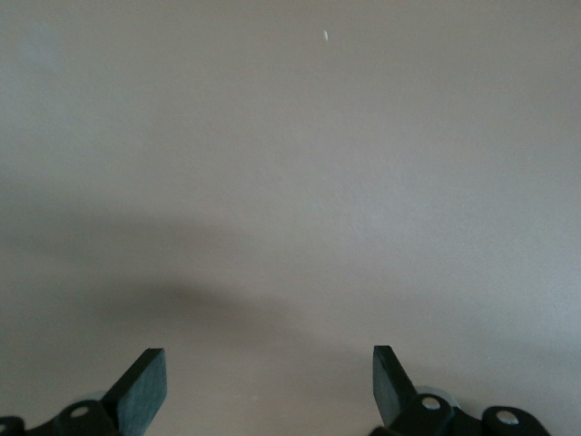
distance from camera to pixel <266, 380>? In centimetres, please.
The depth is 29.4 centimetres.
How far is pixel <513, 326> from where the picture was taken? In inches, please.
About 12.8 inches from the camera.
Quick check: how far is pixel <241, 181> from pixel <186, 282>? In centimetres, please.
Around 9.2 centimetres, point to point.
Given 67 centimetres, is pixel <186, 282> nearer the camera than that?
Yes
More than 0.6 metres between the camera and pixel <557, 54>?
No
